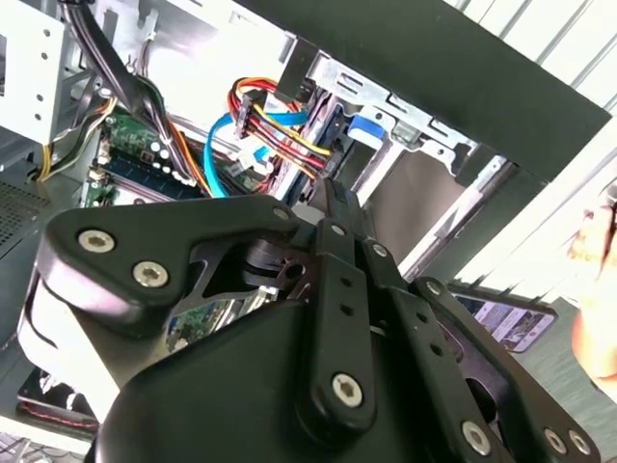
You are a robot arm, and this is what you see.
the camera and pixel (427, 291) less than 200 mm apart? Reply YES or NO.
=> YES.
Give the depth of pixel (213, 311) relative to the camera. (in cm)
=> About 42.4 cm.
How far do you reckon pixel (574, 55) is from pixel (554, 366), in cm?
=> About 197.2 cm.
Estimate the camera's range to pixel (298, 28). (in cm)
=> About 14.3 cm.
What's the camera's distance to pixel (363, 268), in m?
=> About 0.118 m.
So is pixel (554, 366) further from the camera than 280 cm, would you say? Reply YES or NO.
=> NO.
